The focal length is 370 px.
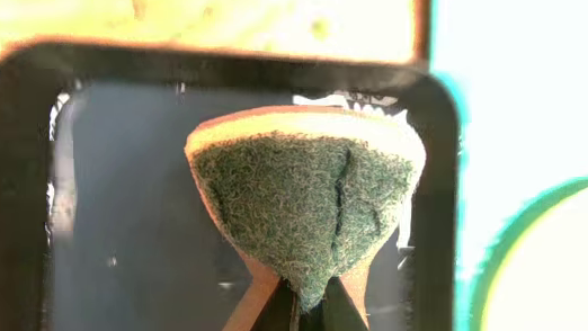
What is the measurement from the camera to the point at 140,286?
0.175 metres

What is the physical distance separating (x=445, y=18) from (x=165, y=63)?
143mm

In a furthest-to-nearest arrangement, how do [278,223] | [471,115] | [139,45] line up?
[471,115]
[139,45]
[278,223]

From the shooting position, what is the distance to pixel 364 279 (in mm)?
182

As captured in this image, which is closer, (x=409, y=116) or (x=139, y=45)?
(x=139, y=45)

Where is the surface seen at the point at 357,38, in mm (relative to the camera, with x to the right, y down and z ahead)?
(33, -66, 189)

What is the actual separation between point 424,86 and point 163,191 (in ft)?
0.421

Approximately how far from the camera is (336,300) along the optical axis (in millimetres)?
77

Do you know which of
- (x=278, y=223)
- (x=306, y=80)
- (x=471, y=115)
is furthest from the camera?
(x=471, y=115)

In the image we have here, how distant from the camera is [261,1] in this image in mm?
187

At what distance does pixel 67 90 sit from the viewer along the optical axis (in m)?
0.172

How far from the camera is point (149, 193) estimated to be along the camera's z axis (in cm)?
17.6

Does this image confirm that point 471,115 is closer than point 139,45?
No

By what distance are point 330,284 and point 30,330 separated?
154mm

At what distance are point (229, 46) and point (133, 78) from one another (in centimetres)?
4.8

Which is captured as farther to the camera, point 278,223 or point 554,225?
point 554,225

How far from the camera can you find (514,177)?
0.622 feet

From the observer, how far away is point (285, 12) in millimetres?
188

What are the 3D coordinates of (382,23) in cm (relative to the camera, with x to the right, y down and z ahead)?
(4.7, -7.5, 19.0)

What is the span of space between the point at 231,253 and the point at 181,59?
0.092m

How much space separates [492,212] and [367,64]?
0.107 meters

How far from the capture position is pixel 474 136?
0.620 ft

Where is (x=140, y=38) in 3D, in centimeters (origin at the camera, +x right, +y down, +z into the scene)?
(-7.6, -6.3, 18.4)
